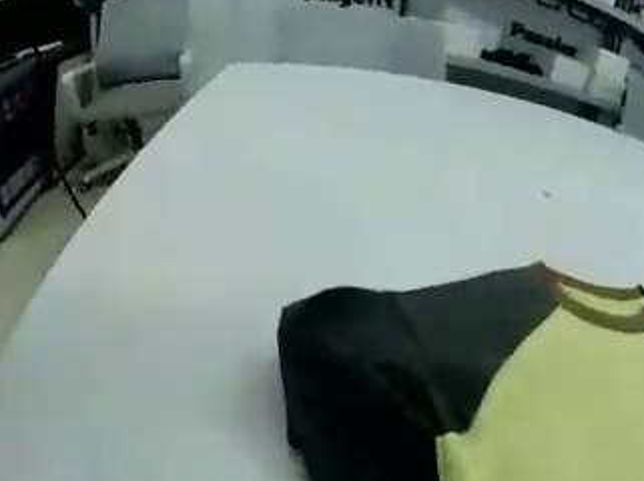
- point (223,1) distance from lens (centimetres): 204.8
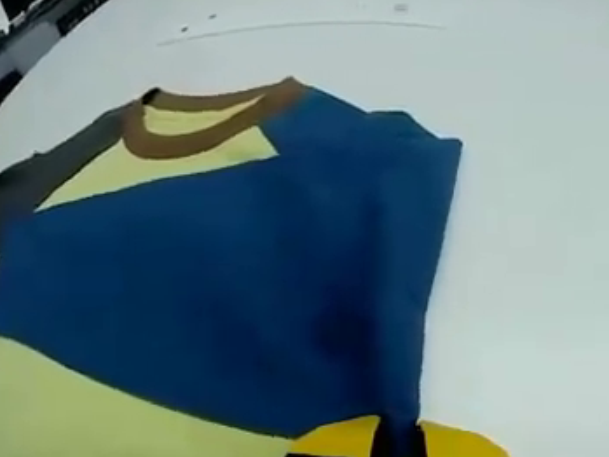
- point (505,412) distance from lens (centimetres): 10.6
